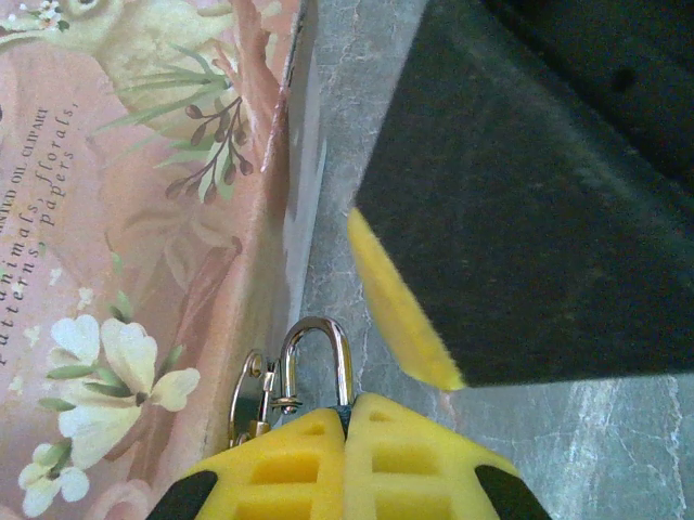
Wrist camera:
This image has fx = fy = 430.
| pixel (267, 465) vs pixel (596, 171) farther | Pixel (267, 465). |
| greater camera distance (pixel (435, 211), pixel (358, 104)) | Pixel (358, 104). |
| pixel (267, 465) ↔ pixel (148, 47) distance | 0.105 metres. |
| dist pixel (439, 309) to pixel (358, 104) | 0.159 metres. |
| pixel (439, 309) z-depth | 0.063 metres. |
